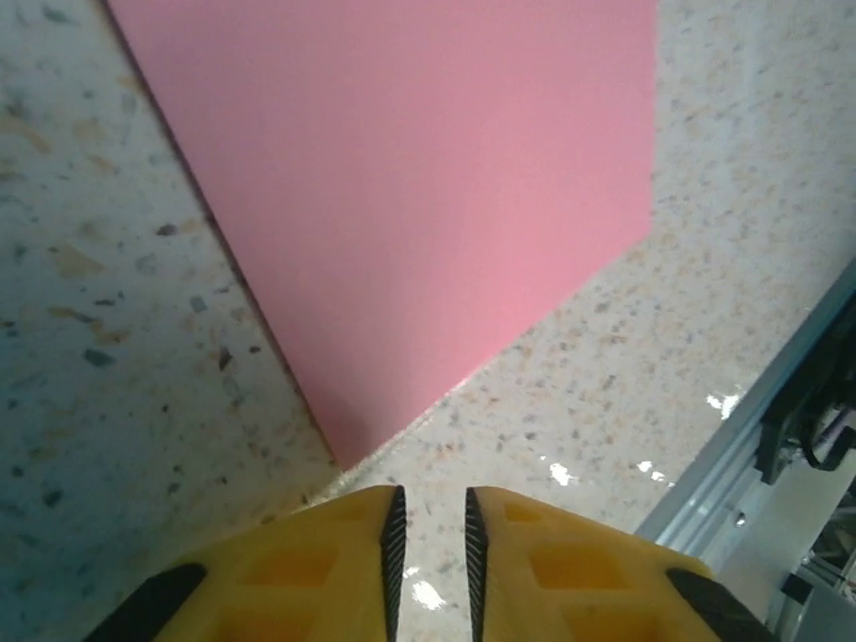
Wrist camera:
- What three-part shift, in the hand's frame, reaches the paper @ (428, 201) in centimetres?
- Estimate: 0.1 cm left, 5.1 cm up and 1.9 cm forward.
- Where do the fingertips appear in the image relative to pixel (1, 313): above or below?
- The fingertips appear below pixel (1, 313) in the image.
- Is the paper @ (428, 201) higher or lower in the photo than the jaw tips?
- The paper @ (428, 201) is higher in the photo.
